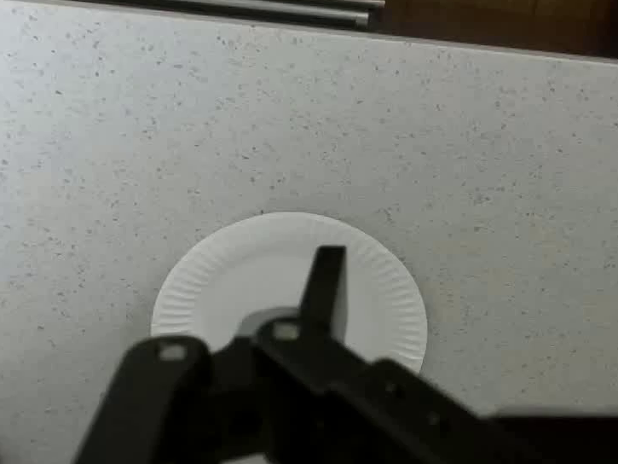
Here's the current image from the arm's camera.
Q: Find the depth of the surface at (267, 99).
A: 18.1 in
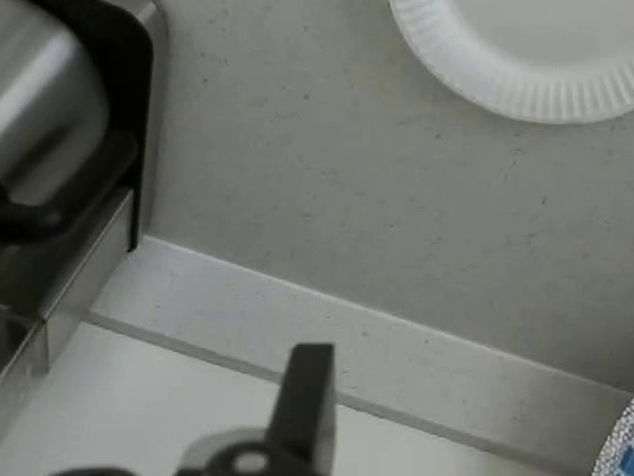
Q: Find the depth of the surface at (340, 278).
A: 31.3 in
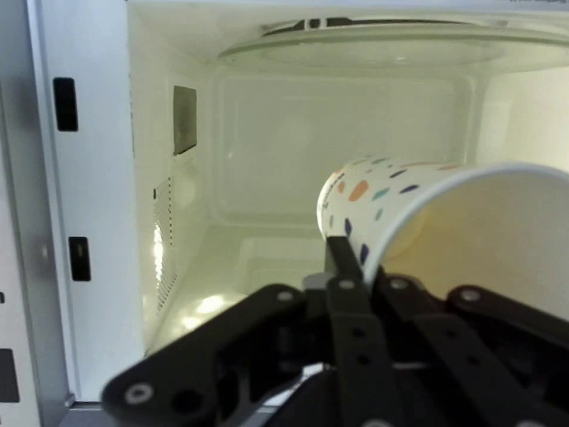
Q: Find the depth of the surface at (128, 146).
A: 8.9 in
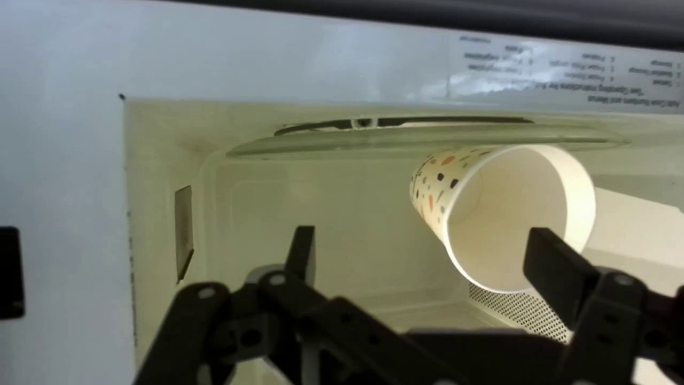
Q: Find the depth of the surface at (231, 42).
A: 4.9 in
